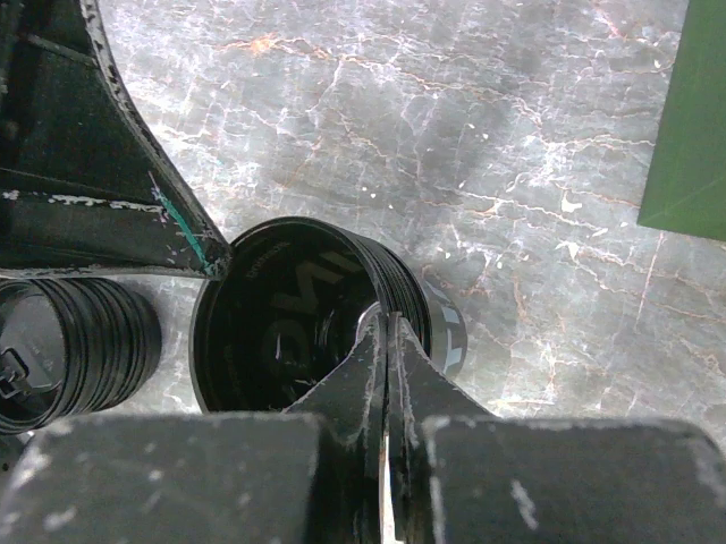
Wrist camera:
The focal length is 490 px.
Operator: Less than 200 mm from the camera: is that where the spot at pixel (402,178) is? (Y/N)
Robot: N
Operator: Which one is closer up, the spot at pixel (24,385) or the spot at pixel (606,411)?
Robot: spot at pixel (606,411)
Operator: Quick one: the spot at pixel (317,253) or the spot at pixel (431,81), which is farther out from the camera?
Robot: spot at pixel (431,81)
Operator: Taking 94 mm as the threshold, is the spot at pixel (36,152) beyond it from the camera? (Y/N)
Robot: Y
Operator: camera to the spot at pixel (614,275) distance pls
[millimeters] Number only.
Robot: 266
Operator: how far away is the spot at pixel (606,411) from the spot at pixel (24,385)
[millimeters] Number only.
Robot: 342
